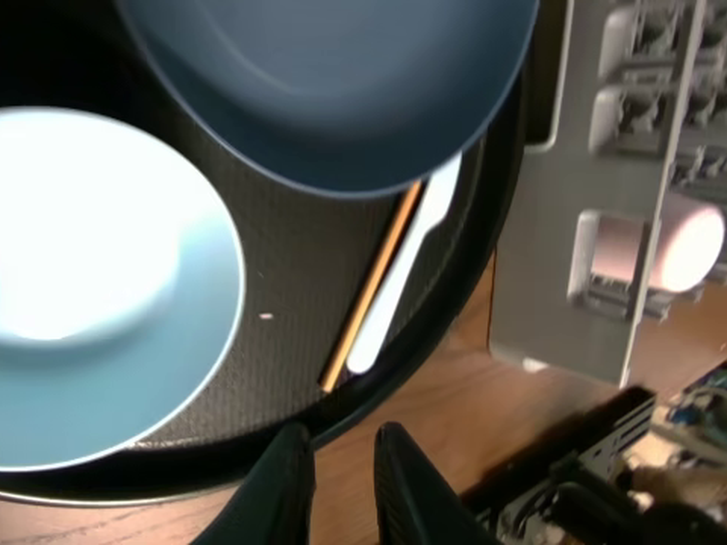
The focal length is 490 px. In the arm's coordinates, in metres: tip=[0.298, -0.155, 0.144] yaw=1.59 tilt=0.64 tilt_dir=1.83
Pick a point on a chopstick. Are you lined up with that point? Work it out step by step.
Chopstick: pixel (332, 373)
Going straight down, the gripper lands at: (139, 264)
Gap right in the picture ≈ 0.097 m
Gap up in the picture ≈ -0.081 m
Picture right, in the arm's axes = (cos(yaw), sin(yaw)) = (cos(1.59), sin(1.59)) = (-0.019, 1.000)
Picture up, in the arm's axes = (-sin(yaw), cos(yaw)) = (-1.000, -0.019)
Move = gap right × picture right + gap up × picture up = 0.097 × (-0.019, 1.000) + (-0.081) × (-1.000, -0.019) = (0.079, 0.099) m
New position = tip + move = (0.298, -0.155) + (0.079, 0.099) = (0.377, -0.056) m
Length of the move = √(0.079² + 0.099²) = 0.127 m
Lined up (within 0.02 m)? 0.127 ≥ 0.02, so no
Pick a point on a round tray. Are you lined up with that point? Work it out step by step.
Round tray: pixel (312, 236)
Going straight down, the gripper lands at: (139, 264)
Gap right in the picture ≈ 0.088 m
Gap up in the picture ≈ 0.000 m
Picture right, in the arm's axes = (cos(yaw), sin(yaw)) = (cos(1.59), sin(1.59)) = (-0.019, 1.000)
Picture up, in the arm's axes = (-sin(yaw), cos(yaw)) = (-1.000, -0.019)
Move = gap right × picture right + gap up × picture up = 0.088 × (-0.019, 1.000) + 0.000 × (-1.000, -0.019) = (-0.002, 0.088) m
New position = tip + move = (0.298, -0.155) + (-0.002, 0.088) = (0.296, -0.067) m
Length of the move = √((-0.002)² + 0.088²) = 0.088 m
Lined up (within 0.02 m)? 0.088 ≥ 0.02, so no
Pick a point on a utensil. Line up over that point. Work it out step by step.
Utensil: pixel (439, 188)
Going straight down, the gripper lands at: (139, 264)
Gap right in the picture ≈ 0.171 m
Gap up in the picture ≈ 0.021 m
Picture right, in the arm's axes = (cos(yaw), sin(yaw)) = (cos(1.59), sin(1.59)) = (-0.019, 1.000)
Picture up, in the arm's axes = (-sin(yaw), cos(yaw)) = (-1.000, -0.019)
Move = gap right × picture right + gap up × picture up = 0.171 × (-0.019, 1.000) + 0.021 × (-1.000, -0.019) = (-0.024, 0.171) m
New position = tip + move = (0.298, -0.155) + (-0.024, 0.171) = (0.274, 0.016) m
Length of the move = √((-0.024)² + 0.171²) = 0.173 m
Lined up already (within 0.02 m)? 0.173 ≥ 0.02, so no
